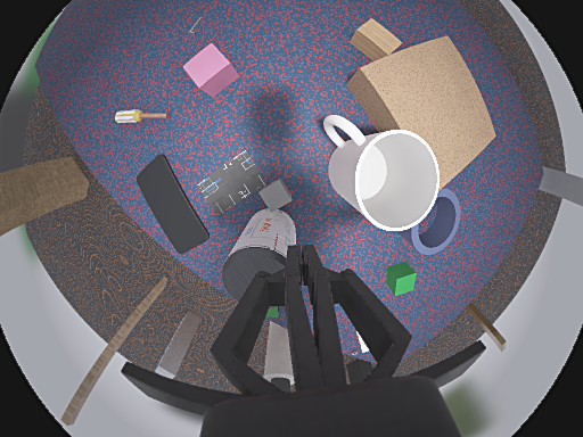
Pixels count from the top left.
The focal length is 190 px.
To aim the arm at the spot at pixel 223,66, jog it 80 mm to the left and 180 mm up.
To be in line with the block at 276,195, the fingertips should slide 22 mm to the left.
To line up with the block at 401,278, the gripper must shift right.
Relative to where the gripper currently aims, the can lies 31 mm to the left and 0 mm up.
To be level with the can, the gripper must still advance 7 mm.
The camera sees the mug at a depth of 238 mm.
The card lies to the gripper's left.
